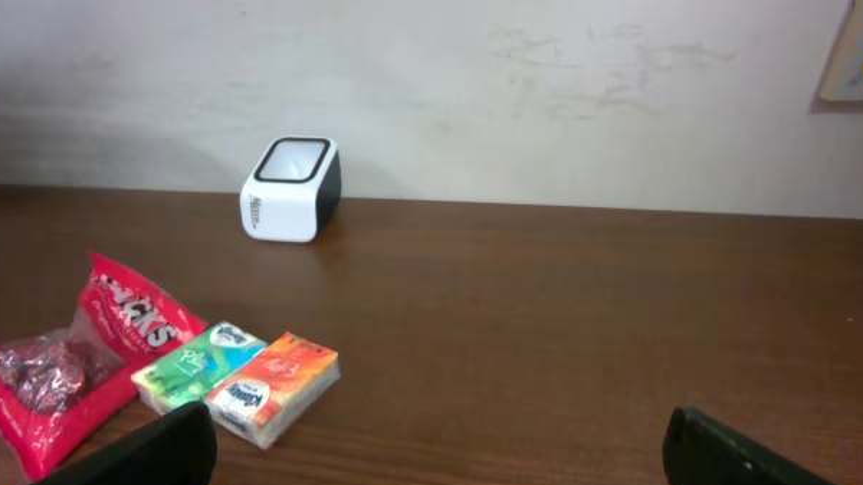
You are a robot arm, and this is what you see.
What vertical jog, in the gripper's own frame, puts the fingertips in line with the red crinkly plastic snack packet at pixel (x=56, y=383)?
down: 11.9 centimetres

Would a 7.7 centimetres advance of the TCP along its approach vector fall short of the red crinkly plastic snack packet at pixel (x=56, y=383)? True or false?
true

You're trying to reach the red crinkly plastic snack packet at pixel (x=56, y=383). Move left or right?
left

